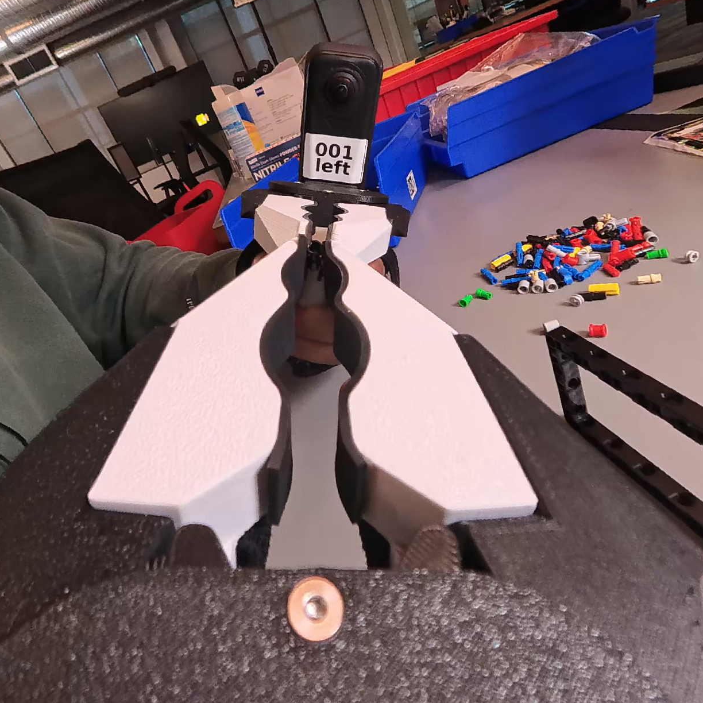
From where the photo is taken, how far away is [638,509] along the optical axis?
19.3 centimetres

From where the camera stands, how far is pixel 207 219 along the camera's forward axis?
101.0 cm

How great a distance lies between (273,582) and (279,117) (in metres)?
1.331

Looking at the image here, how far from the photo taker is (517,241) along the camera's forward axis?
42.0 cm

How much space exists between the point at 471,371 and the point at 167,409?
2.13 inches

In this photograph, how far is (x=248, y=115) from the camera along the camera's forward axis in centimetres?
113.5

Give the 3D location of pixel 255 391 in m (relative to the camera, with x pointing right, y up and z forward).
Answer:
(-0.017, -0.006, 0.081)

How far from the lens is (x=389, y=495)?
7.3 centimetres

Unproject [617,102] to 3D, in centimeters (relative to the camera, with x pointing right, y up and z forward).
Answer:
(34.8, 33.2, 59.3)

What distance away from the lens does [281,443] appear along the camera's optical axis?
0.075 meters

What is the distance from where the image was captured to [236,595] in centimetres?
5.4

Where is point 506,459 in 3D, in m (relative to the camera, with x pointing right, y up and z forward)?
(0.023, -0.015, 0.075)

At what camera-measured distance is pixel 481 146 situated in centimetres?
59.3

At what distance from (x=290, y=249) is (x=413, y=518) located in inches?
2.93

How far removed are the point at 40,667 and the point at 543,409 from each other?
0.075 metres

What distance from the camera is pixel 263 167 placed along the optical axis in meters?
1.062
